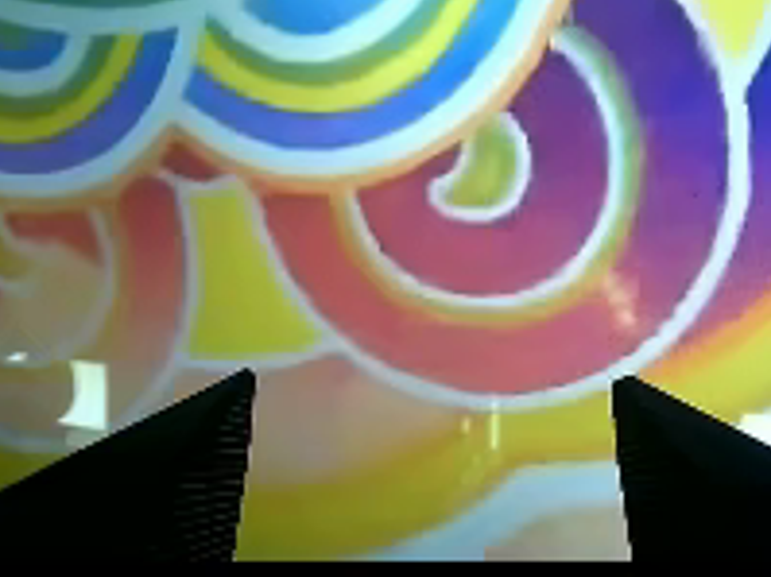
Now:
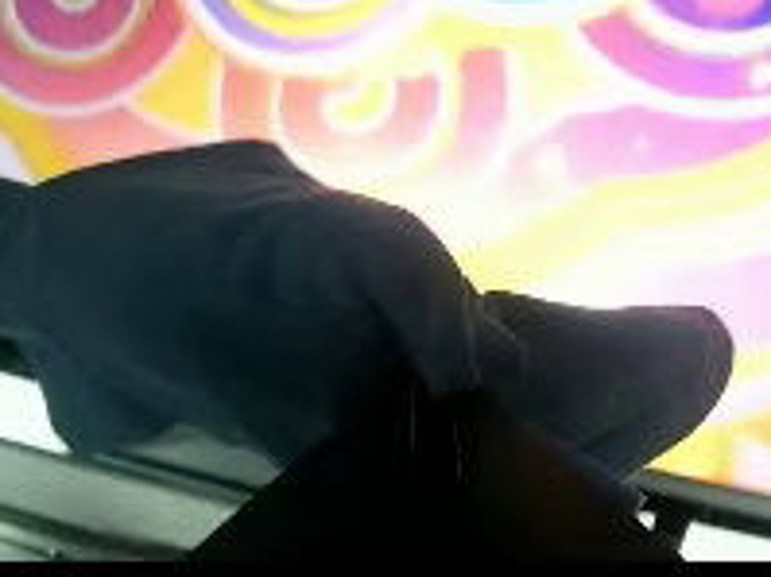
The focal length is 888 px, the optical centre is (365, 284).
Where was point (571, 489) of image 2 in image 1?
on the gripper
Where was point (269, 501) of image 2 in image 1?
on the gripper
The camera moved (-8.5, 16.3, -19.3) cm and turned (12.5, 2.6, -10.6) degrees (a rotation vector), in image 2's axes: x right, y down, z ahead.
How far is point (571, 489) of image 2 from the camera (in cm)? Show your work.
In image 1: it moves with the camera, so can't triangulate
Estimated depth ≈ 11.2 cm
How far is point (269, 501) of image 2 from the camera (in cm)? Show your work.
In image 1: it moves with the camera, so can't triangulate
Estimated depth ≈ 10.8 cm
